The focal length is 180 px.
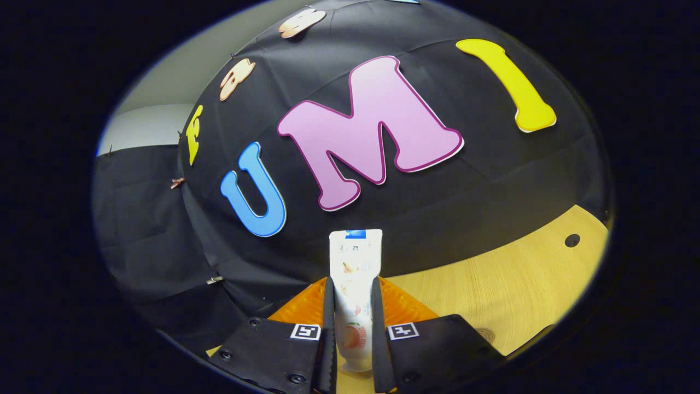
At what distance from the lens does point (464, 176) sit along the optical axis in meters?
0.31

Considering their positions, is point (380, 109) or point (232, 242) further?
point (232, 242)

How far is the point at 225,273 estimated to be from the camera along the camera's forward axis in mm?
717

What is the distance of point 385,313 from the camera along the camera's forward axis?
0.08 m

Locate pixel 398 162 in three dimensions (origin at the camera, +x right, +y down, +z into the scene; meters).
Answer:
(0.100, -0.093, 0.348)

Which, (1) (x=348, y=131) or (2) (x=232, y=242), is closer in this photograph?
(1) (x=348, y=131)

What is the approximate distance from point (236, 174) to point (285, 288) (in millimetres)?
620

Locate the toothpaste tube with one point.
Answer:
(354, 284)

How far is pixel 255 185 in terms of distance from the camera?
1.647ft

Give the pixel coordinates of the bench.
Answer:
[508, 284]

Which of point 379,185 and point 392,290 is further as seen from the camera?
point 379,185

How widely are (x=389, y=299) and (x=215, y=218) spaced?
0.88m

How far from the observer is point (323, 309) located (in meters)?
0.09

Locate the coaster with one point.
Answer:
(484, 334)

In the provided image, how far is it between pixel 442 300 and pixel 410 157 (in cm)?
37.7

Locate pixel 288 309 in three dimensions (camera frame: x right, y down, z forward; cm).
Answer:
(-3.7, 7.3, 8.2)

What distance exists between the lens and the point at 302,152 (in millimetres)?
411

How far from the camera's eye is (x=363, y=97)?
0.32 metres

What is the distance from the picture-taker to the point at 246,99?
1.392 feet

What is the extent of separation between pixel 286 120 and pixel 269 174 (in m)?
0.18
